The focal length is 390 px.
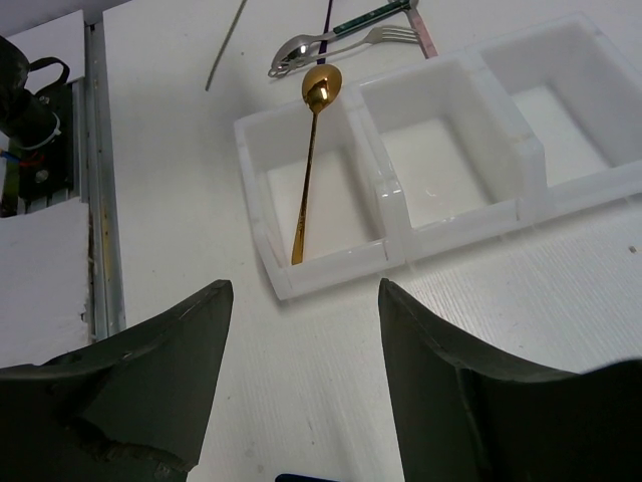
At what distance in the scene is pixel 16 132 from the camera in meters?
0.49

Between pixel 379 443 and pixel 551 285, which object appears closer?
pixel 379 443

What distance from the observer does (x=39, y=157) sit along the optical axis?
20.72 inches

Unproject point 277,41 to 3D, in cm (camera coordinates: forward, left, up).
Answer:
(56.3, 6.4, 29.6)

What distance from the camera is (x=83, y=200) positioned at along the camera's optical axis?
0.49 meters

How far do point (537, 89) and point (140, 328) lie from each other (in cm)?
49.4

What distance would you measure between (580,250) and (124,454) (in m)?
0.40

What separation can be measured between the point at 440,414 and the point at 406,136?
0.41 m

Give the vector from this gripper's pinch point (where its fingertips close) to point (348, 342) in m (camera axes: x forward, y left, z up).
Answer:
(0.208, -0.031, -0.071)

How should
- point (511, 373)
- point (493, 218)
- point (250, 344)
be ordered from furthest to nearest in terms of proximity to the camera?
point (250, 344)
point (493, 218)
point (511, 373)

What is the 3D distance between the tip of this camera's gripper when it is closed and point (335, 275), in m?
0.20

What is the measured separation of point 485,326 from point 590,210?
0.16 meters

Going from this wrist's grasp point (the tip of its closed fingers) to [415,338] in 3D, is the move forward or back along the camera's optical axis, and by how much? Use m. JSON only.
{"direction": "back", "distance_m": 0.054}

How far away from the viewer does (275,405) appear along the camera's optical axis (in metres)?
0.34

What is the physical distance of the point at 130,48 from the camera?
62.0 centimetres

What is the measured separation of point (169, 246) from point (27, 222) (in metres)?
0.20

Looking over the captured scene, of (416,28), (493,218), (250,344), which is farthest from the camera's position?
(416,28)

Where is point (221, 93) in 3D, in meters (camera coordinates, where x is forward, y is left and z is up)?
(0.535, 0.137, 0.209)

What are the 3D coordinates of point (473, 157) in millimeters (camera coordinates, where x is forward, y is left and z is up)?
(409, -159, 94)

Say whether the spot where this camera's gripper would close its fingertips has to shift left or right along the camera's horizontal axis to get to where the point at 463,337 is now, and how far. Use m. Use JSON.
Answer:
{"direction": "right", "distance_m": 0.040}

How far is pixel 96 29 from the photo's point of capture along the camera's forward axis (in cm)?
66.7

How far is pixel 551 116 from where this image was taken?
0.42 meters

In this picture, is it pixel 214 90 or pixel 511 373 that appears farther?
pixel 214 90

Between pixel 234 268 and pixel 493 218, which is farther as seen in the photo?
pixel 234 268

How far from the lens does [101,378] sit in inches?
2.45

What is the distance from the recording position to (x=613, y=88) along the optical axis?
1.173ft

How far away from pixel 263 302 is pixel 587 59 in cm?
39.5
